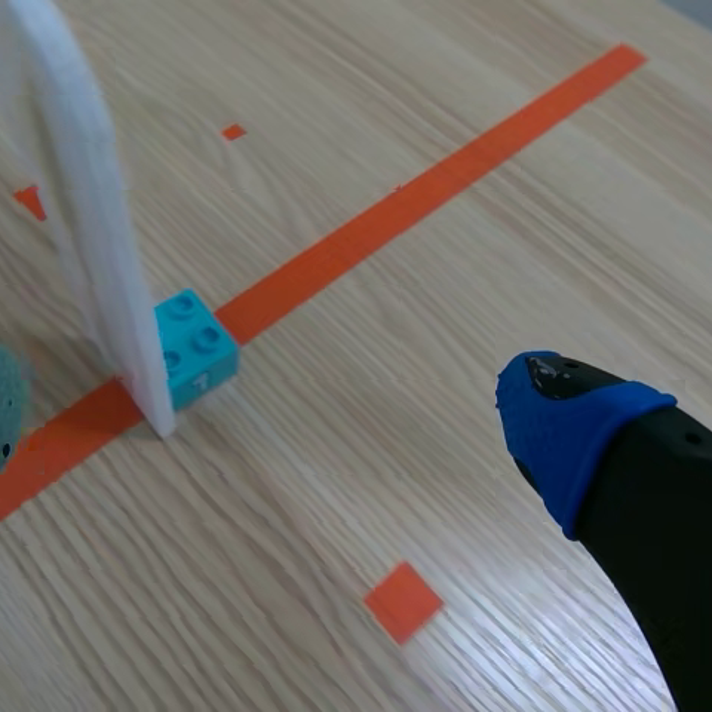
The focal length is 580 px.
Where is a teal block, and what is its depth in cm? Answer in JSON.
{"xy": [202, 352], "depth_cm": 19.8}
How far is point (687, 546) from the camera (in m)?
0.071
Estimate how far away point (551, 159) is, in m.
0.287
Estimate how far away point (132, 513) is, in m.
0.191
